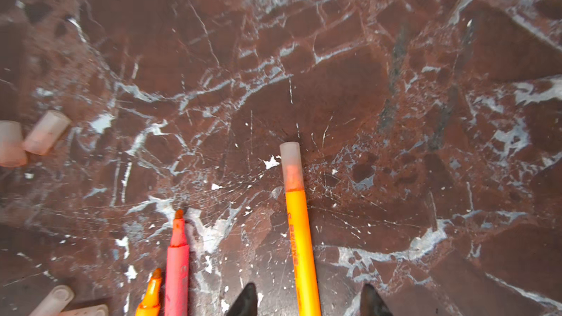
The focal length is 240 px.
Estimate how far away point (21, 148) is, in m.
0.212
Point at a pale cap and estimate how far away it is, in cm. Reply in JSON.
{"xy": [290, 163], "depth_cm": 18.4}
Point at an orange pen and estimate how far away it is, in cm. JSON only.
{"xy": [303, 259], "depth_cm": 17.4}
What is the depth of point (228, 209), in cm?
19.5
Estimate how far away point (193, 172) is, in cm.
20.1
